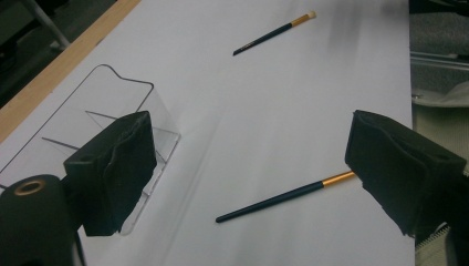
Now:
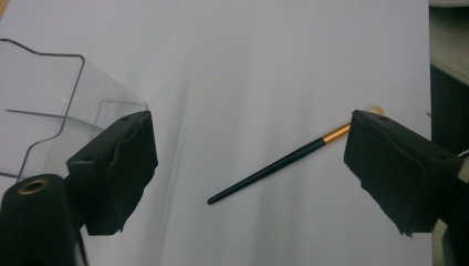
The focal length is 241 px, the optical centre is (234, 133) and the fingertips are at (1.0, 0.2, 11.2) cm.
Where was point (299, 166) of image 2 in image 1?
[298, 203]
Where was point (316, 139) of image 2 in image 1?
[316, 181]
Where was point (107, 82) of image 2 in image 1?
[159, 108]
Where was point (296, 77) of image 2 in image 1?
[305, 130]
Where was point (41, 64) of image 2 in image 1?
[120, 87]
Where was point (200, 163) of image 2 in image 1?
[215, 186]
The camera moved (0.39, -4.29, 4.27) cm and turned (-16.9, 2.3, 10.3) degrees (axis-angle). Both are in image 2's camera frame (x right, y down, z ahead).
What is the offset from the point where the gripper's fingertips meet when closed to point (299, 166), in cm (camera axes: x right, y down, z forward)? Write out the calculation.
In image 1: (298, 203)
Lens distortion: small
Without the rotation = (298, 203) rotated by (16.9, -2.3, -10.3) degrees = (291, 119)
Shift in y = 119 - 166 = -47 px
Pixels from centre = 119 - 133 = -14 px
Depth = (focal length × move down - pixels from centre × move ahead) / shift = (241 × (-4.29) - (-14) × 4.27) / (-47) = (-1033.89 - (-59.78)) / (-47) = -974.11 / (-47) = 20.7 cm
Right of the camera = (x - centre x) × depth / focal length = (299 - 234) × 20.7 / 241 = 5.6 cm
Down from the camera = (y - centre y) × depth / focal length = (166 - 133) × 20.7 / 241 = 2.8 cm
From the fingertips = (right, down, depth) - fingertips = (5.6, 2.8, 20.7) - (1.0, 0.2, 11.2) = (4.6, 2.6, 9.5) cm
Between the fingers? no
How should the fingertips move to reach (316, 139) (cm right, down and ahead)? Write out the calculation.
In image 1: (316, 181)
Lens distortion: small
Without the rotation = (316, 181) rotated by (16.9, -2.3, -10.3) degrees = (306, 95)
Shift in y = 95 - 139 = -44 px
Pixels from centre = 95 - 133 = -38 px
Depth = (focal length × move down - pixels from centre × move ahead) / shift = (241 × (-4.29) - (-38) × 4.27) / (-44) = (-1033.89 - (-162.26)) / (-44) = -871.63 / (-44) = 19.8 cm
Right of the camera = (x - centre x) × depth / focal length = (316 - 234) × 19.8 / 241 = 6.7 cm
Down from the camera = (y - centre y) × depth / focal length = (139 - 133) × 19.8 / 241 = 0.5 cm
From the fingertips = (right, down, depth) - fingertips = (6.7, 0.5, 19.8) - (1.0, 0.2, 11.2) = (5.7, 0.3, 8.6) cm
Between the fingers? no
